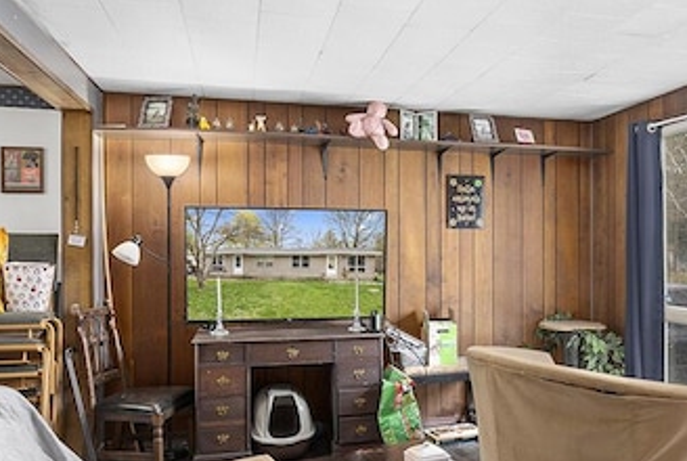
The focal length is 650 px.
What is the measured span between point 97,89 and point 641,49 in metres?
3.35

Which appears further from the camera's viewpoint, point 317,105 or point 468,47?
point 317,105

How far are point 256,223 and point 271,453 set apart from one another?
1.50 meters

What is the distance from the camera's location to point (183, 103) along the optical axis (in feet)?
15.1

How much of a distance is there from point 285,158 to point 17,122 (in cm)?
167

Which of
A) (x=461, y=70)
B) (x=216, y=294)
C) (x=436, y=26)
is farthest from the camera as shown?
(x=216, y=294)

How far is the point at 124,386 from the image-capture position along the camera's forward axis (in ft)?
14.1

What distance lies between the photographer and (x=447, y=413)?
15.8ft

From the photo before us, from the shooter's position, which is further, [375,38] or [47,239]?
[47,239]

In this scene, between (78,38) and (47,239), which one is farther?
(47,239)

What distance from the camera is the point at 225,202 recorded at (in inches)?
182

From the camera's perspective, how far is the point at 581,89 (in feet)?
13.5

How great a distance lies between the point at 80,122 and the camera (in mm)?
4201

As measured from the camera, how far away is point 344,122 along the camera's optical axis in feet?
15.5

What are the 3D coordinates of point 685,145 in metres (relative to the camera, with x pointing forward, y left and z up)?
(4.16, -2.33, 0.58)

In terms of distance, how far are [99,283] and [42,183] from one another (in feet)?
2.38

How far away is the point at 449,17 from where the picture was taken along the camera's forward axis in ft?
9.61

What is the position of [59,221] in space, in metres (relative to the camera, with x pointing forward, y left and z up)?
(4.21, 1.70, 0.06)

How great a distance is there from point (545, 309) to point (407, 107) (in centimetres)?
194

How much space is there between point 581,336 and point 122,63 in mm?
3514

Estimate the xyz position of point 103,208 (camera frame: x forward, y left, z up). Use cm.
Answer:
(444, 152, 14)

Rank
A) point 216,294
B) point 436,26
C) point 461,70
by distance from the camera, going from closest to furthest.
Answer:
point 436,26 → point 461,70 → point 216,294

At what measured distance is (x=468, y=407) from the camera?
191 inches
